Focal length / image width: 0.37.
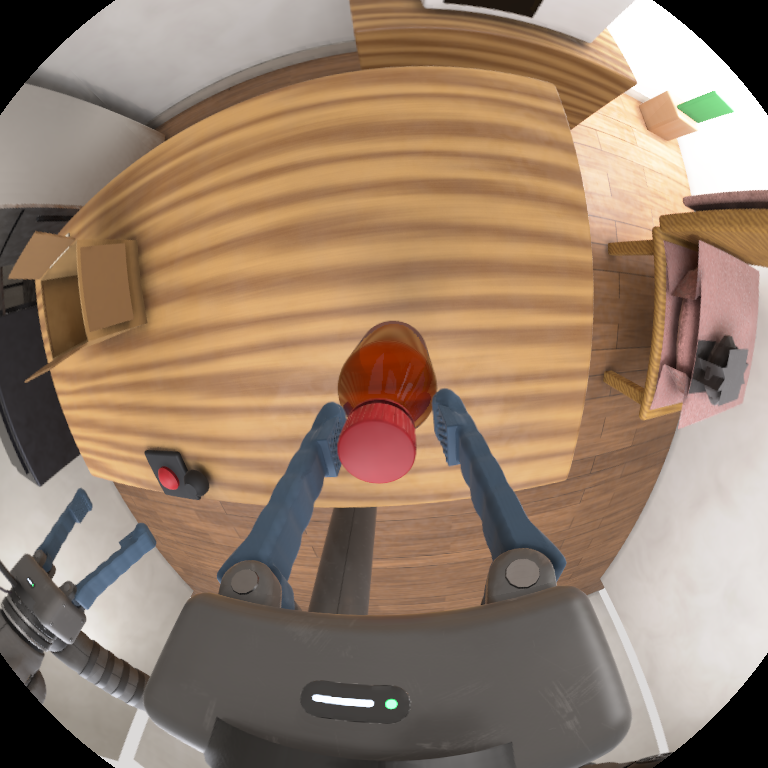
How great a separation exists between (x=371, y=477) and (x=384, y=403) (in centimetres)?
3.4

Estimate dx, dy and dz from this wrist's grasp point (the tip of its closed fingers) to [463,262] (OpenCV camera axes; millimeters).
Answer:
(94, -172, 142)

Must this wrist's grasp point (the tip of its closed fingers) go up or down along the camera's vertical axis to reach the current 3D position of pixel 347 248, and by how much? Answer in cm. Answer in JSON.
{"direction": "up", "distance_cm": 18.8}

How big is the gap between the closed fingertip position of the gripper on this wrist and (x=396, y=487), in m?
0.299

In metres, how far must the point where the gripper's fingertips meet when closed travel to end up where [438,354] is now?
0.204

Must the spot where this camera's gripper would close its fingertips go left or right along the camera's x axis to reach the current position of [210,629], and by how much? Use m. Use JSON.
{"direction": "left", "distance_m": 0.043}

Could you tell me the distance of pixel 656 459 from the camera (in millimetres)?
1330

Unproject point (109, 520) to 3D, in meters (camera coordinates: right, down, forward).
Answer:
(-2.492, 1.239, 1.470)

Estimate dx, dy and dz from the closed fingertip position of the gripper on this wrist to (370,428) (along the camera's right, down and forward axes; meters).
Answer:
(-0.009, -0.005, -0.063)

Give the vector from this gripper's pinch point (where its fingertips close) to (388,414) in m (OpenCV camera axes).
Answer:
(-0.002, -0.010, -0.058)

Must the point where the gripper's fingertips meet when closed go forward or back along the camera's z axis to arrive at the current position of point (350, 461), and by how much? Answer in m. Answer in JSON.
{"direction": "back", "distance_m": 0.056}

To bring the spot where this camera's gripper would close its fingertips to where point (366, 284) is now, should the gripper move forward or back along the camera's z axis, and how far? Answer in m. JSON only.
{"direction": "forward", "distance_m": 0.156}

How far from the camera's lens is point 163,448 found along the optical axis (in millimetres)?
442

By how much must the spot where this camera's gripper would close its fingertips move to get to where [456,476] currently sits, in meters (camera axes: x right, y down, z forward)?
(0.112, 0.125, 0.250)

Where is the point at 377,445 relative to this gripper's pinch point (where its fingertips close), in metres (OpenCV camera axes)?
(-0.007, 0.003, -0.060)

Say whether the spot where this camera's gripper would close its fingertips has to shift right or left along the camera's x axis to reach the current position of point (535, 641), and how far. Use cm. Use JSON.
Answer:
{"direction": "right", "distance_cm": 2.4}

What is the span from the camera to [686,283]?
0.553m

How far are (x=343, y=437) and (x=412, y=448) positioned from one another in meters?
0.029

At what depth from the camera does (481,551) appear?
62.78 inches

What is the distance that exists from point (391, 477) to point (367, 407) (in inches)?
1.30
